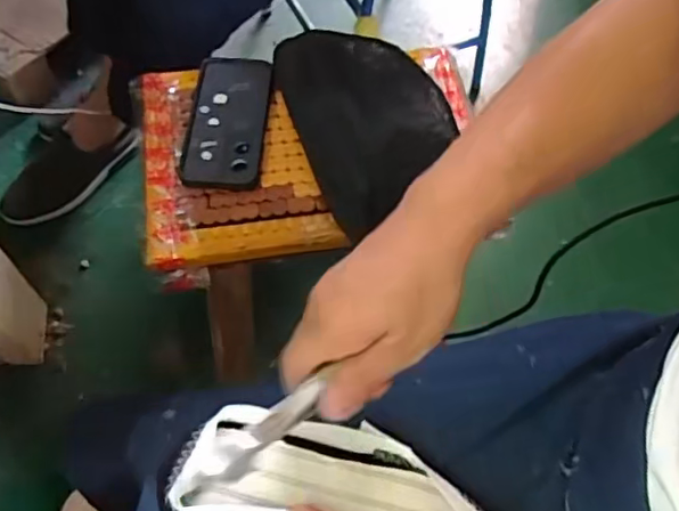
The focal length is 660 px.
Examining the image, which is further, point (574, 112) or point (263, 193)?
point (263, 193)

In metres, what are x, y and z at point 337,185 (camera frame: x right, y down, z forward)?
(-0.002, -0.066, 0.614)

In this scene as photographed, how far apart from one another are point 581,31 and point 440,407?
256mm

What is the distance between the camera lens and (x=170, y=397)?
54.0 centimetres

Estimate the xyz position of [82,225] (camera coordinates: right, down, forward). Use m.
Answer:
(-0.462, -0.054, 1.182)

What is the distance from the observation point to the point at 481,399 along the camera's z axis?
1.473ft

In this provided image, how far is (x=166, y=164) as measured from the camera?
26.31 inches

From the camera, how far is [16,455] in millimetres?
958

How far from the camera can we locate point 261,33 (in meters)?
1.46

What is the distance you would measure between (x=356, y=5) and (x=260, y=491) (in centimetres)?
92.7

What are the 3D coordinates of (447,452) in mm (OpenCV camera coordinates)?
(72, 132, 440)

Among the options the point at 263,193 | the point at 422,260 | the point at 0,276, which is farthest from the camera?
the point at 0,276

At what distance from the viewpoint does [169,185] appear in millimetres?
654

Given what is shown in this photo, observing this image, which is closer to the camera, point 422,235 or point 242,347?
point 422,235

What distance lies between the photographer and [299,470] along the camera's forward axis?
1.358 ft

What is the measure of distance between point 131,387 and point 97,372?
0.06 metres

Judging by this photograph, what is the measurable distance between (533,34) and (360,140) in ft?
3.81

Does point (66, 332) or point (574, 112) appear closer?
point (574, 112)

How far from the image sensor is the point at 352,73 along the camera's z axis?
689mm

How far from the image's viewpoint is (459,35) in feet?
5.12

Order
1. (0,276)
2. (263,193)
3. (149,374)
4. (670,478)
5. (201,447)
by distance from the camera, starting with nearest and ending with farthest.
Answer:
(670,478) → (201,447) → (263,193) → (0,276) → (149,374)

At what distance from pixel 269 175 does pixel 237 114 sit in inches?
3.17

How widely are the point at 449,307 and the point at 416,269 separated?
29 millimetres
